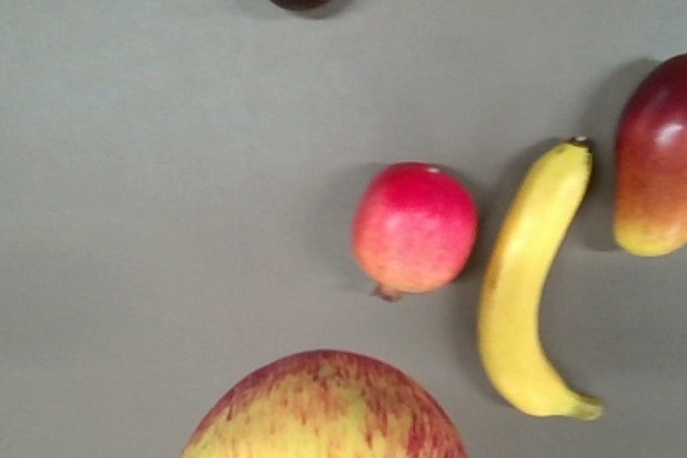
The elongated red-yellow fruit at x=675, y=154 lands on which side, left or right, if the image is flipped side-to-side?
Answer:
left
Would moving the gripper rightward in the image take it from the elongated red-yellow fruit at x=675, y=154 toward the yellow banana?
Answer:
no
To push the pinkish-red round fruit at x=414, y=229 away from the yellow banana, should I put my hand on the left or right side of the pinkish-red round fruit at x=414, y=229, as seen from the camera?
Answer:
right
Using the usual image convention with the origin at the top-left corner, which has a smaller row index: the pinkish-red round fruit at x=414, y=229 or the elongated red-yellow fruit at x=675, y=154?
Answer:
the elongated red-yellow fruit
